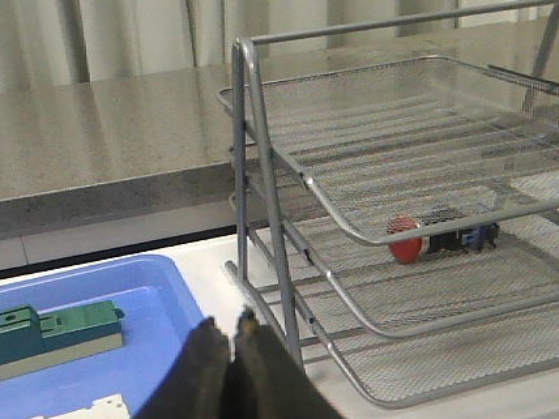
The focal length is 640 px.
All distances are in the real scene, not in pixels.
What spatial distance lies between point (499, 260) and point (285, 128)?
242 millimetres

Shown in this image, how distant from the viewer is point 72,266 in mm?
707

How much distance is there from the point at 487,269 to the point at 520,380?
13.8cm

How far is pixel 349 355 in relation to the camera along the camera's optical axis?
541 millimetres

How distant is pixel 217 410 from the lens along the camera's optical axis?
3.51 inches

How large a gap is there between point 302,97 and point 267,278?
0.200 meters

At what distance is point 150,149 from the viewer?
2.694 feet

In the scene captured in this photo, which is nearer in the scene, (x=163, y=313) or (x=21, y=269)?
(x=163, y=313)

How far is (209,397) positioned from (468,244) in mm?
426

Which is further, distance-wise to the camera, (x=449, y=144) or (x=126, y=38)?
(x=126, y=38)

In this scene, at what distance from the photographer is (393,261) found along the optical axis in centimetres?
64.0

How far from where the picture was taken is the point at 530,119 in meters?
0.581

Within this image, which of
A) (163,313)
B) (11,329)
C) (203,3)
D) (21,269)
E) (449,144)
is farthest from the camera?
(203,3)

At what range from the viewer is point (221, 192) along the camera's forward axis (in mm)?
769

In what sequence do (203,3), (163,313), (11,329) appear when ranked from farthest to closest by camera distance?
(203,3) → (163,313) → (11,329)

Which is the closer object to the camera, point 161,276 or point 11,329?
point 11,329

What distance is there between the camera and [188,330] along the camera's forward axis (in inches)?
21.64

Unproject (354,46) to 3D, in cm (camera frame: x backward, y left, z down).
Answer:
(-128.5, -14.6, -32.1)

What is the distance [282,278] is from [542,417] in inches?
8.15

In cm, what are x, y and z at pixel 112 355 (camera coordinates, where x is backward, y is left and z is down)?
(-56.7, 15.0, 13.2)

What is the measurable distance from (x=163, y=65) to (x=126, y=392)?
2.945ft

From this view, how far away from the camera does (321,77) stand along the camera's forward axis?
2.329 feet

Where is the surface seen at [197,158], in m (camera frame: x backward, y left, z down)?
(-0.774, 0.099, -0.062)
